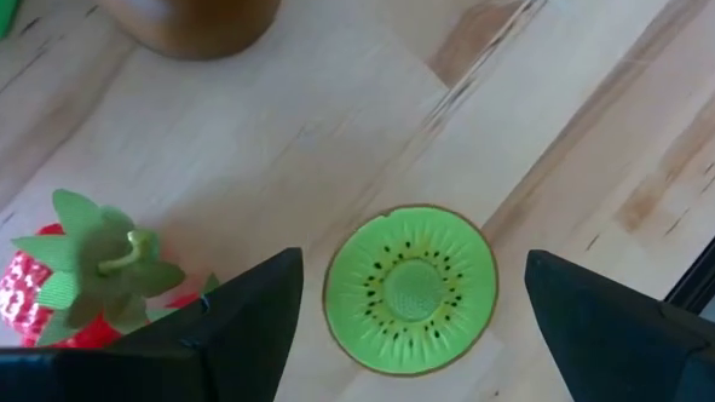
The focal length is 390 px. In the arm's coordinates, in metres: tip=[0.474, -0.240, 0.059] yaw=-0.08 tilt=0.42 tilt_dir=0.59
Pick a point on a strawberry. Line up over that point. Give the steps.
Strawberry: at (27, 316)
Going straight down, the gripper lands at: (381, 249)
Gap right in the picture ≈ -0.096 m
Gap up in the picture ≈ -0.008 m
Picture right, in the arm's axes = (cos(yaw), sin(yaw)) = (cos(-0.08), sin(-0.08)) = (0.997, -0.080)
Picture up, in the arm's axes = (-sin(yaw), cos(yaw)) = (0.080, 0.997)
Move = gap right · picture right + gap up · picture up = -0.096 · (0.997, -0.080) + (-0.008) · (0.080, 0.997) = (-0.096, 0.000) m
Target = tip + move = (0.474, -0.240) + (-0.096, 0.000) = (0.378, -0.240) m
Distance to move = √((-0.096)² + 0.000²) = 0.096 m
Lined up already (within 0.02 m)? 0.096 ≥ 0.02, so no
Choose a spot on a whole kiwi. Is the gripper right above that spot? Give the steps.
Whole kiwi: at (199, 19)
Going straight down, the gripper lands at: (381, 249)
Gap right in the picture ≈ -0.053 m
Gap up in the picture ≈ 0.065 m
Picture right, in the arm's axes = (cos(yaw), sin(yaw)) = (cos(-0.08), sin(-0.08)) = (0.997, -0.080)
Picture up, in the arm's axes = (-sin(yaw), cos(yaw)) = (0.080, 0.997)
Move = gap right · picture right + gap up · picture up = -0.053 · (0.997, -0.080) + 0.065 · (0.080, 0.997) = (-0.048, 0.069) m
Target = tip + move = (0.474, -0.240) + (-0.048, 0.069) = (0.426, -0.171) m
Distance to move = √((-0.048)² + 0.069²) = 0.084 m
Lined up (within 0.02 m)? 0.084 ≥ 0.02, so no
